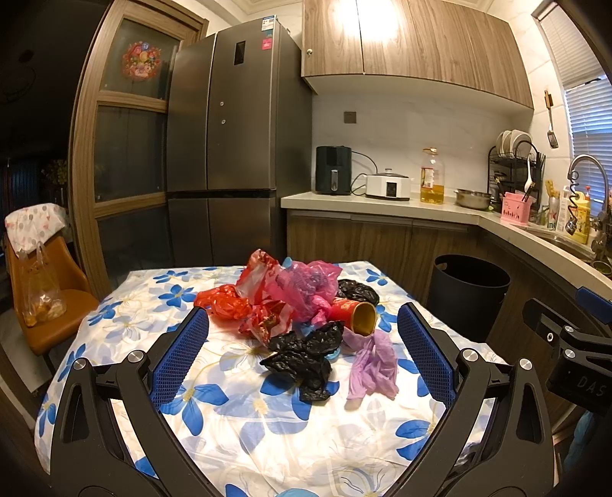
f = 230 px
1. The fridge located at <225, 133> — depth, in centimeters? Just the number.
98.7
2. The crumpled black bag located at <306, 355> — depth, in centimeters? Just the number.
26.7
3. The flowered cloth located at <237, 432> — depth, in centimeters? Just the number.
18.5
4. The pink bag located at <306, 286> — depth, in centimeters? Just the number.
35.1
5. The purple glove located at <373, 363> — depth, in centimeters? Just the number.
28.2
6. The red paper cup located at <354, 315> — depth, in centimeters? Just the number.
34.9
